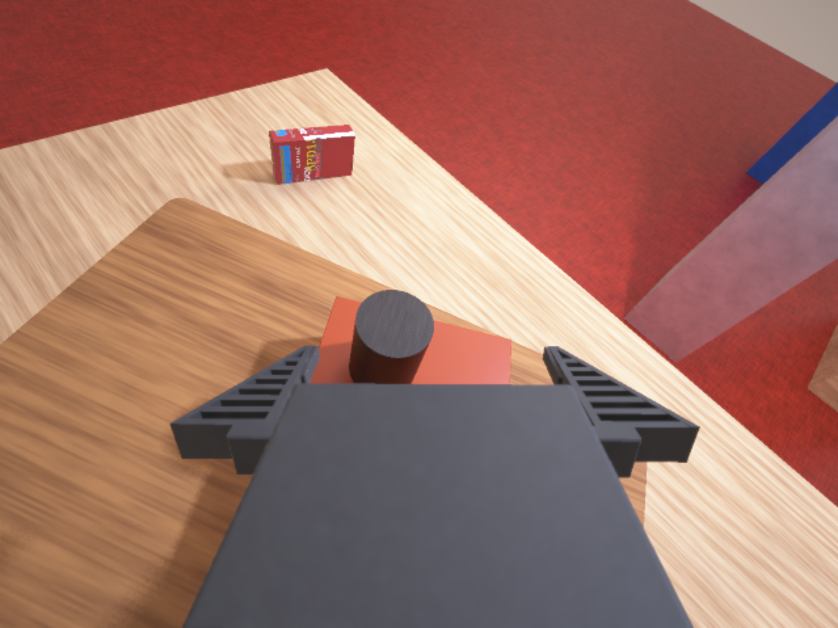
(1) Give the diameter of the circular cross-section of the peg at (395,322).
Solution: 0.044 m.
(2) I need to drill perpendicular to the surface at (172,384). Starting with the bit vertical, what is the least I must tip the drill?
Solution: 0 degrees.
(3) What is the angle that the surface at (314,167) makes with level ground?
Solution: 90 degrees.
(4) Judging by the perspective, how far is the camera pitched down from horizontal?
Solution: 55 degrees.
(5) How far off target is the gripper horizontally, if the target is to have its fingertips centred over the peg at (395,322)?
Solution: 0.043 m.
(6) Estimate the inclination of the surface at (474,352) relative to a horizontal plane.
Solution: 0 degrees.
